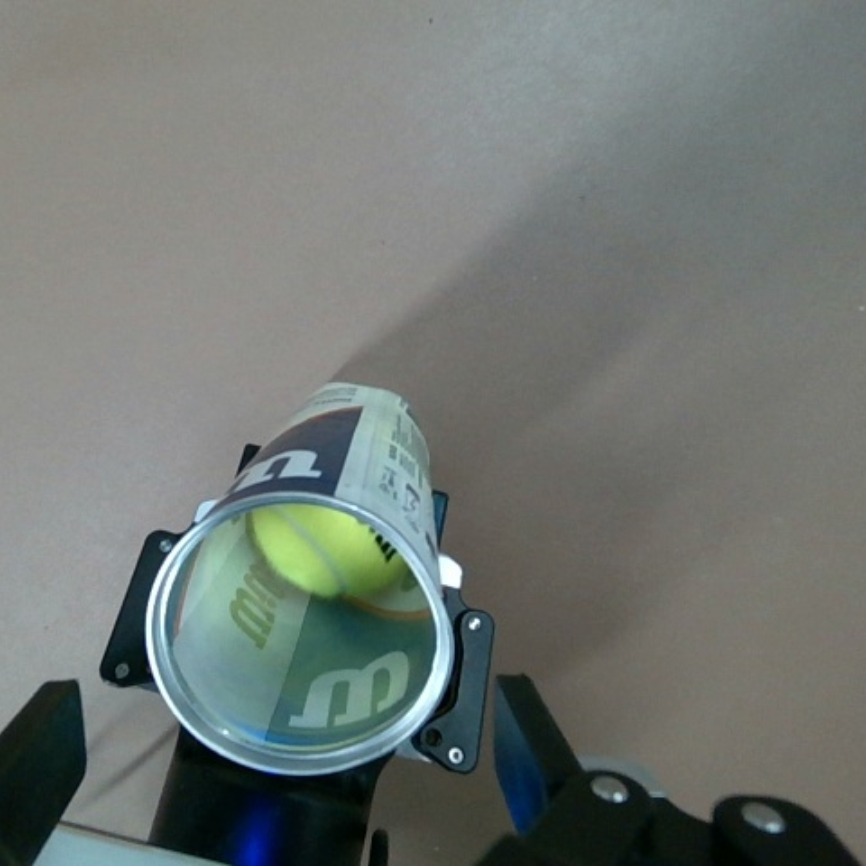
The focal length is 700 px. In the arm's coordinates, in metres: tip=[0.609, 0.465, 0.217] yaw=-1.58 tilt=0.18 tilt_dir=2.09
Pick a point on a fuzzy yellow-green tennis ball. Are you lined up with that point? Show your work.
Fuzzy yellow-green tennis ball: pixel (314, 545)
Going straight down, the gripper lands at: (335, 570)
Error right in the image ~ -0.007 m
Error up in the image ~ 0.010 m
Image right, in the arm's axes = (cos(yaw), sin(yaw)) = (cos(-1.58), sin(-1.58)) = (-0.009, -1.000)
Image up, in the arm's axes = (-sin(yaw), cos(yaw)) = (1.000, -0.009)
Move = error right * image right + error up * image up = -0.007 * (-0.009, -1.000) + 0.010 * (1.000, -0.009) = (0.010, 0.007) m
New position = tip + move = (0.609, 0.465) + (0.010, 0.007) = (0.619, 0.472) m
Distance to move = sqrt(0.010**2 + 0.007**2) = 0.012 m
Lined up (within 0.02 m)? 0.012 < 0.02, so yes
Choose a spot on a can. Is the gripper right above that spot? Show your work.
Can: pixel (293, 681)
Going straight down, the gripper lands at: (335, 570)
Error right in the image ~ -0.009 m
Error up in the image ~ -0.022 m
Image right, in the arm's axes = (cos(yaw), sin(yaw)) = (cos(-1.58), sin(-1.58)) = (-0.009, -1.000)
Image up, in the arm's axes = (-sin(yaw), cos(yaw)) = (1.000, -0.009)
Move = error right * image right + error up * image up = -0.009 * (-0.009, -1.000) + (-0.022) * (1.000, -0.009) = (-0.022, 0.009) m
New position = tip + move = (0.609, 0.465) + (-0.022, 0.009) = (0.587, 0.474) m
Distance to move = sqrt((-0.022)**2 + 0.009**2) = 0.024 m
Lined up (within 0.02 m)? 0.024 >= 0.02, so no
